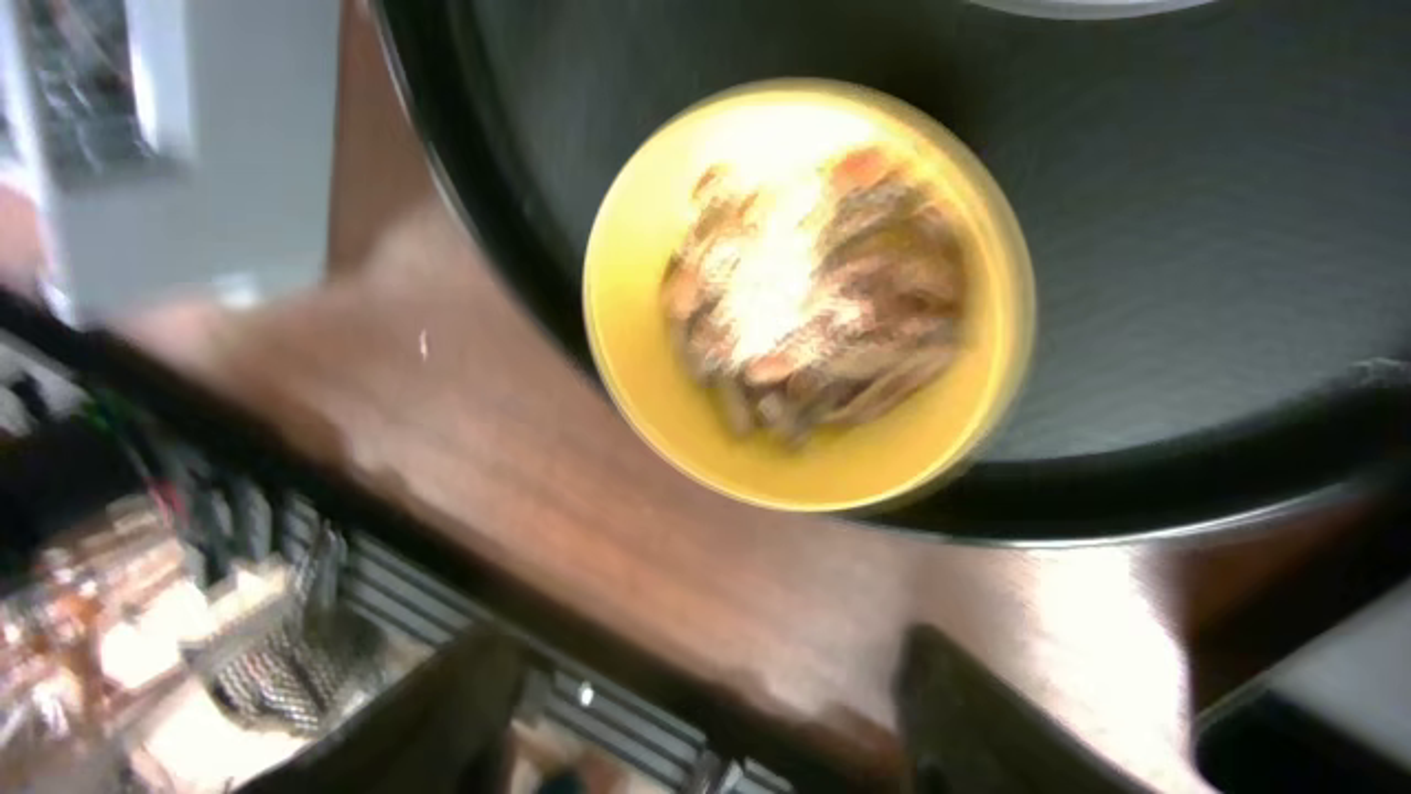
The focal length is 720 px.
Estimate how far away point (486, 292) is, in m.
0.291
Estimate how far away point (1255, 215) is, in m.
0.190
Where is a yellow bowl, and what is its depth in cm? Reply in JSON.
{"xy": [781, 122], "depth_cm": 19.5}
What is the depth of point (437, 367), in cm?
31.8
